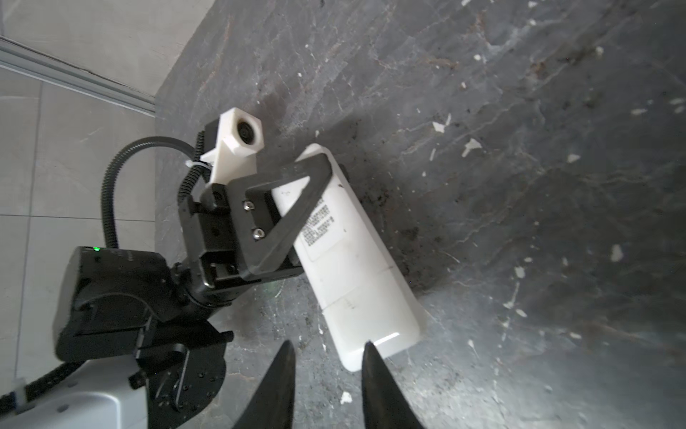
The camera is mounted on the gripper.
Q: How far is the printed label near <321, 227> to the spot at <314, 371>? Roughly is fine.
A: Best guess: 0.14 m.
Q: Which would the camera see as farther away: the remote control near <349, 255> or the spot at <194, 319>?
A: The spot at <194, 319> is the farther one.
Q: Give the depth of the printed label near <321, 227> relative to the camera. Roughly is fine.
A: It's roughly 0.15 m from the lens.
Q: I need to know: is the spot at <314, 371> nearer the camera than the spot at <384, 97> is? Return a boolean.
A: False
